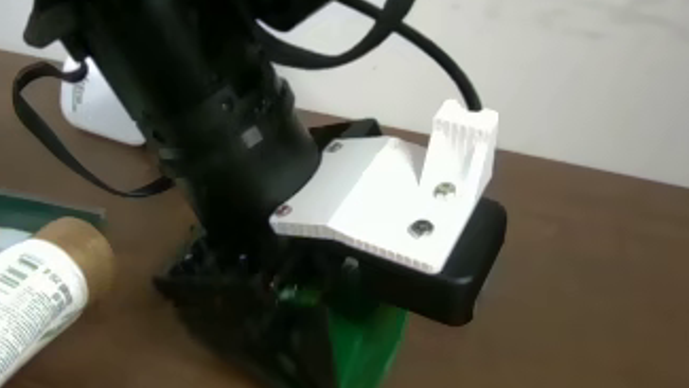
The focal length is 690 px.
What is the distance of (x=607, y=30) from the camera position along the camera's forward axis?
569 millimetres

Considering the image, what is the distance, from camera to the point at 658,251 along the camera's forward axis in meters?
0.506

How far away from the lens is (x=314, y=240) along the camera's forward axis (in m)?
0.251

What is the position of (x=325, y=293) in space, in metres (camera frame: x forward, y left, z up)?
(0.260, 0.008, -0.037)

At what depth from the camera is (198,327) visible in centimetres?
29.0

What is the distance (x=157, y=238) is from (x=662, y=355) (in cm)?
30.5

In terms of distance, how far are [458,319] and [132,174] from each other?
329 millimetres

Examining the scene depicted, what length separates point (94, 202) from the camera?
1.492 ft

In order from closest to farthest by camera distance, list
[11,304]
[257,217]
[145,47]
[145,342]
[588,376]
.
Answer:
[145,47], [257,217], [11,304], [145,342], [588,376]

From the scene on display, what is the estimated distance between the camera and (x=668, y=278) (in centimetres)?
47.7

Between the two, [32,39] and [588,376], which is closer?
[32,39]

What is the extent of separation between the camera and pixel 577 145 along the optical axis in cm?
61.6

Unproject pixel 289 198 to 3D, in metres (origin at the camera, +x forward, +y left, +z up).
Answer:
(0.265, 0.022, -0.002)

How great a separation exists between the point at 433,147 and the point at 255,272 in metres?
0.080

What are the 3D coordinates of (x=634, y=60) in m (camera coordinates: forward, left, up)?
(0.576, -0.235, 0.109)

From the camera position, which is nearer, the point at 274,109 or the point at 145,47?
the point at 145,47

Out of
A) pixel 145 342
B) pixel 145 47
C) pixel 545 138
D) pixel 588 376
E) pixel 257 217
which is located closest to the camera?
pixel 145 47

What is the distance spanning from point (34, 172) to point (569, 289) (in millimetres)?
372

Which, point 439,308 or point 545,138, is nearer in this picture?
point 439,308

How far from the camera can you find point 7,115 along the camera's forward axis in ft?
1.807

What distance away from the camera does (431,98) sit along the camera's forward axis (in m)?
0.619

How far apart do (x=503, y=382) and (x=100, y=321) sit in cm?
21.3

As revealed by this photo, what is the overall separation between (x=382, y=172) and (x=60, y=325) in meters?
0.185
